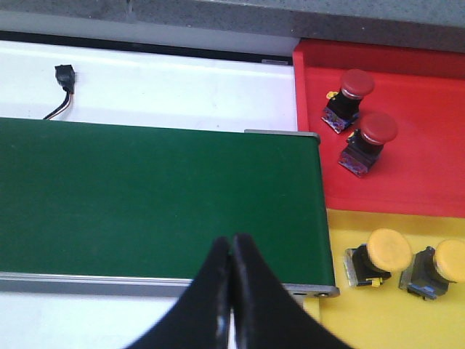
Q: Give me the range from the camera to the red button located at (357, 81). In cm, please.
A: Approximately 39.6 centimeters.
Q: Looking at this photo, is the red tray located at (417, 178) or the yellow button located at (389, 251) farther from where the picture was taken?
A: The red tray, it's more distant.
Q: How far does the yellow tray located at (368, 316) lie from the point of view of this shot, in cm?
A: I'd say 34.4 centimeters.
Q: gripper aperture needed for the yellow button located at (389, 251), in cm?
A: Probably around 3.6 centimeters.
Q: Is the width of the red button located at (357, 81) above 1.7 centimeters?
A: Yes.
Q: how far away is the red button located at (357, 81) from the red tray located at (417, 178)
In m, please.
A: Around 0.137 meters.
